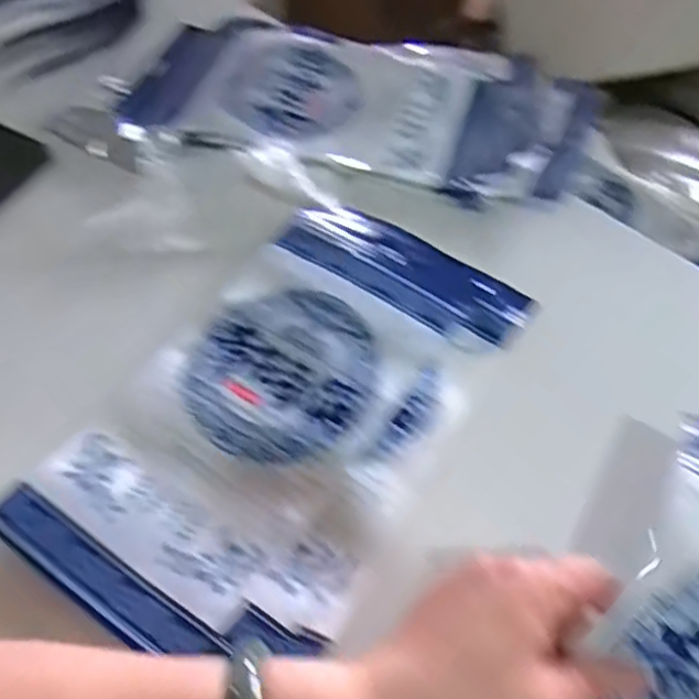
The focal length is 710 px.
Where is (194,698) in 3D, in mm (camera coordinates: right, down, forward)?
(-59, 133, 271)

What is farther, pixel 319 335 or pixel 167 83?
pixel 167 83

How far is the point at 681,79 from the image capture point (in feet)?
3.398

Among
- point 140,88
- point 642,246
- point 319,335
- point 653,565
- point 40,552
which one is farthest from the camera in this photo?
point 140,88

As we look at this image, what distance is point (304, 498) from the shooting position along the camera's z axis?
413 mm

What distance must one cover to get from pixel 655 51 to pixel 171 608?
1062mm

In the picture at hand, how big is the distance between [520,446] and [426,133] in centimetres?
29.1

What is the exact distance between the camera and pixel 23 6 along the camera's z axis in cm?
61.0

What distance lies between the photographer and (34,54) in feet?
2.074

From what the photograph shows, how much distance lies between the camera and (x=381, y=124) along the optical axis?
23.56 inches

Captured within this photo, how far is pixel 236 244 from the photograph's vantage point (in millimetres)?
534

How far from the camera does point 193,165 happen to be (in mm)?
571

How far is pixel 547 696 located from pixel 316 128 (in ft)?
1.537

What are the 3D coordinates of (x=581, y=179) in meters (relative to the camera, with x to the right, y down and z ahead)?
(0.287, -0.210, 0.878)

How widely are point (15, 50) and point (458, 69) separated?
38.7 centimetres

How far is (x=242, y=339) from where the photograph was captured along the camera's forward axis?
0.467 meters

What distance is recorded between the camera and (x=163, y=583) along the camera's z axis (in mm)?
383

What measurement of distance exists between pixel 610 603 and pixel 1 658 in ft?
0.827

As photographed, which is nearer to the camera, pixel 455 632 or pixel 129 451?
pixel 455 632

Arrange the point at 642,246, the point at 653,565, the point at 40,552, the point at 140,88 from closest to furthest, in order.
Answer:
the point at 653,565 → the point at 40,552 → the point at 642,246 → the point at 140,88

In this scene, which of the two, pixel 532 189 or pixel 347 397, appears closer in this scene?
pixel 347 397

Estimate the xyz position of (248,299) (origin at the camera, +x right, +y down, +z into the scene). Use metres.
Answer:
(-0.069, -0.034, 0.489)

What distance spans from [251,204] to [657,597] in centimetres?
38.0
